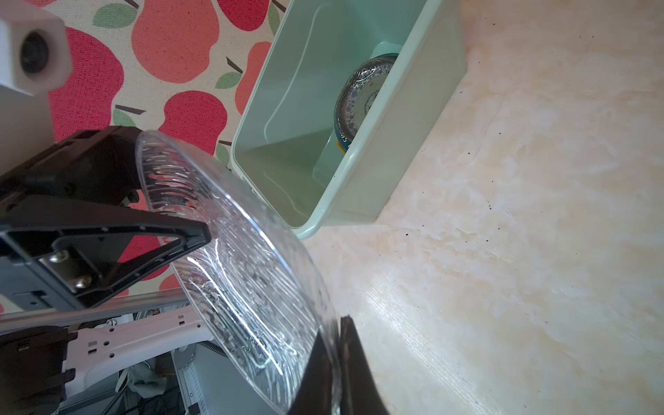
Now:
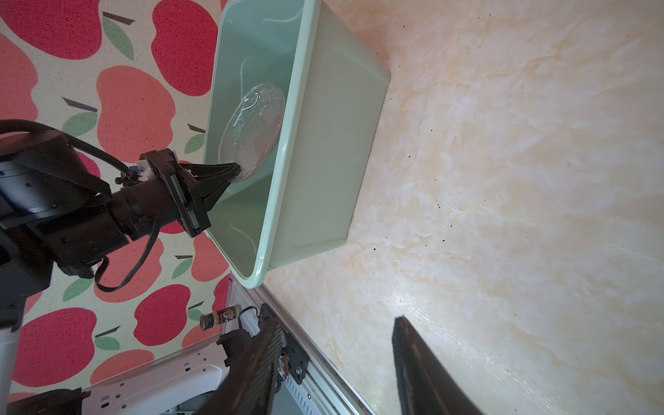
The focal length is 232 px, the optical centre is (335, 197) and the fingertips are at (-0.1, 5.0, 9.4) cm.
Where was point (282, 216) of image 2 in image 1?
[352, 176]
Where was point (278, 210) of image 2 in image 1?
[352, 170]
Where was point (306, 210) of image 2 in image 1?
[366, 176]
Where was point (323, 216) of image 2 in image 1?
[372, 188]
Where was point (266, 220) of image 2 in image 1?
[338, 175]
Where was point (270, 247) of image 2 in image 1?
[334, 202]
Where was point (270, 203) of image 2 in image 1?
[348, 162]
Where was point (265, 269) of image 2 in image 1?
[320, 223]
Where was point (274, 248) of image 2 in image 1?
[335, 205]
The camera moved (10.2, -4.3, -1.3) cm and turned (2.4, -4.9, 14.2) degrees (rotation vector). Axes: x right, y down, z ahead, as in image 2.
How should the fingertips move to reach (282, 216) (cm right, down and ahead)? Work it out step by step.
Match in image 1: (352, 176)
Lens distortion: small
Without the rotation = (352, 176) rotated by (-2.4, 4.9, -14.2) degrees = (367, 180)
Disparity in x = 367 - 282 = 85 px
Pixels from centre = 367 - 335 = 32 px
Depth = (focal length * move right - pixels from centre * move ahead) / disparity = (232 * 10.2 - 32 * (-1.3)) / 85 = (2366.4 - (-41.6)) / 85 = 2408 / 85 = 28.3 cm
Right of the camera ≈ -6.5 cm
Down from the camera ≈ 2.1 cm
From the fingertips = (right, down, depth) - fingertips = (-6.5, 2.1, 28.3) - (-0.1, 5.0, 9.4) = (-6.4, -2.9, 18.9) cm
Would the fingertips close on that exact spot? no
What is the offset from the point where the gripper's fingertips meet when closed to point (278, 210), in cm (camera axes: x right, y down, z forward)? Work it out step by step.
Match in image 1: (352, 170)
Lens distortion: small
Without the rotation = (352, 170) rotated by (-2.4, 4.9, -14.2) degrees = (366, 174)
Disparity in x = 366 - 278 = 88 px
Pixels from centre = 366 - 335 = 31 px
Depth = (focal length * move right - pixels from centre * move ahead) / disparity = (232 * 10.2 - 31 * (-1.3)) / 88 = (2366.4 - (-40.3)) / 88 = 2406.7 / 88 = 27.3 cm
Right of the camera ≈ -6.8 cm
Down from the camera ≈ 1.4 cm
From the fingertips = (right, down, depth) - fingertips = (-6.8, 1.4, 27.3) - (-0.1, 5.0, 9.4) = (-6.7, -3.6, 17.9) cm
Would the fingertips close on that exact spot? no
